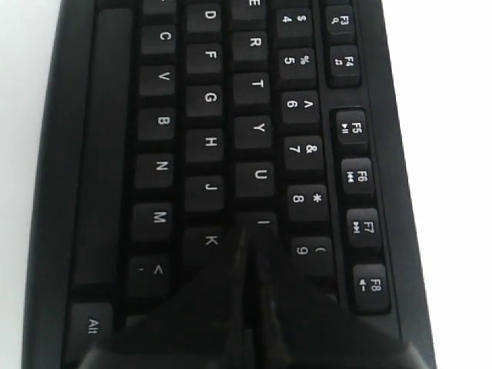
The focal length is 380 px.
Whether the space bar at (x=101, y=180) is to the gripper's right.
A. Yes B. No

B

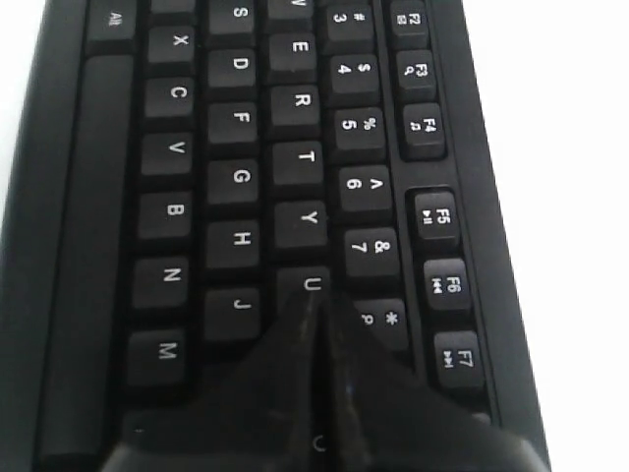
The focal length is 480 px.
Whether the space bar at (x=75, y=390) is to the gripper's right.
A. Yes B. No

B

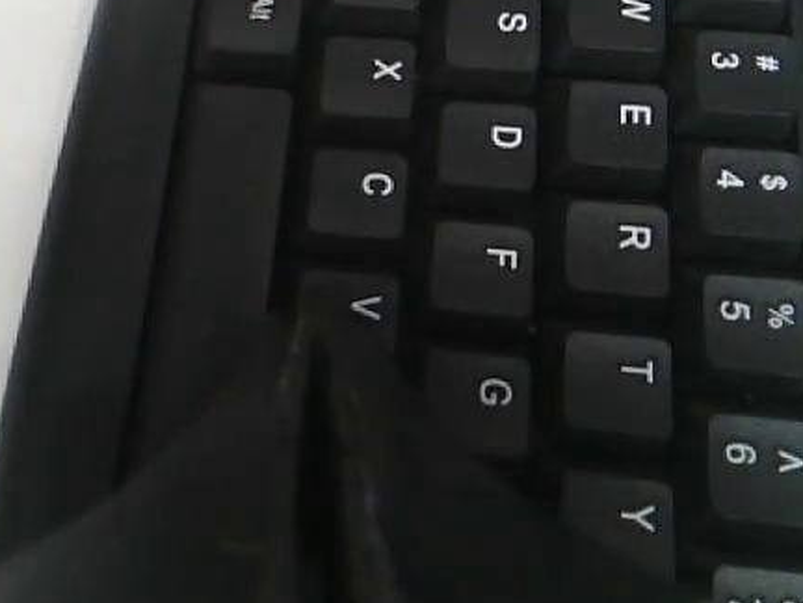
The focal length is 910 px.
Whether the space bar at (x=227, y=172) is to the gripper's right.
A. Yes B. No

B

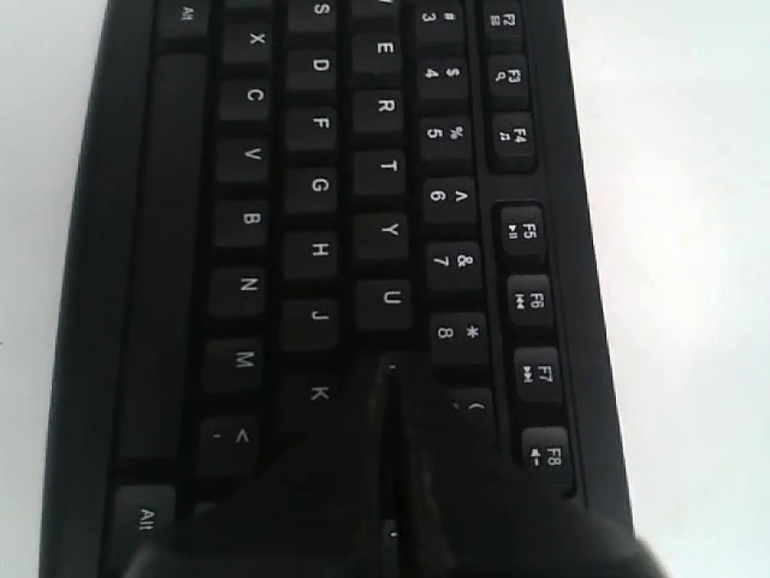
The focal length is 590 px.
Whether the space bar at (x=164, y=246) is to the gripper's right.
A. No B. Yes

A

